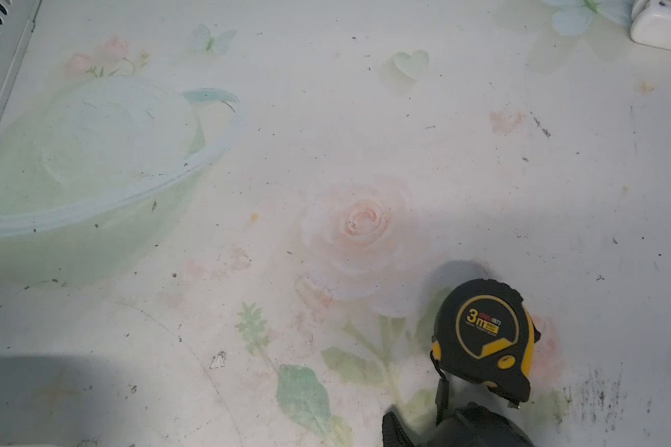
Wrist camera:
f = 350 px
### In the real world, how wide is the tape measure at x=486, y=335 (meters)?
0.061 meters.

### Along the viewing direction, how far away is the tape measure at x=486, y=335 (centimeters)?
21.4 centimeters.

